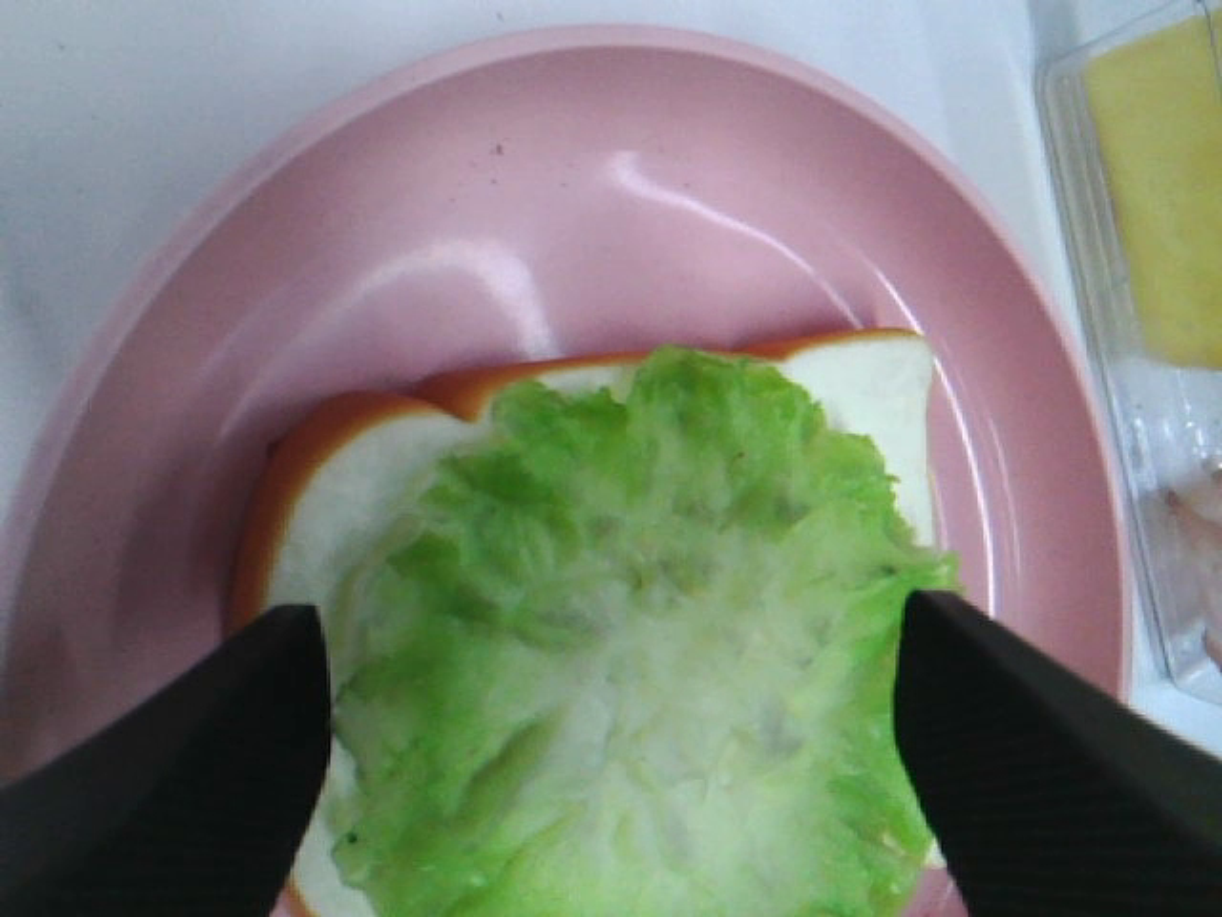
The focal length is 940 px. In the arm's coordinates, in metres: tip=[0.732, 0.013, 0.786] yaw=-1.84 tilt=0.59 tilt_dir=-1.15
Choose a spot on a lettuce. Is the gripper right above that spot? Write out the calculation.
Lettuce: at (631, 669)
Going straight down, the gripper lands at: (520, 621)
Offset right in the image ≈ 0.020 m
Offset up in the image ≈ -0.010 m
Image right, in the arm's axes = (cos(yaw), sin(yaw)) = (cos(-1.84), sin(-1.84)) = (-0.266, -0.964)
Image up, in the arm's axes = (-sin(yaw), cos(yaw)) = (0.964, -0.266)
Move = offset right × image right + offset up × image up = 0.020 × (-0.266, -0.964) + (-0.010) × (0.964, -0.266) = (-0.015, -0.017) m
New position = tip + move = (0.732, 0.013) + (-0.015, -0.017) = (0.717, -0.004) m
Length of the move = √((-0.015)² + (-0.017)²) = 0.023 m
Lined up (within 0.02 m)? 0.023 ≥ 0.02, so no
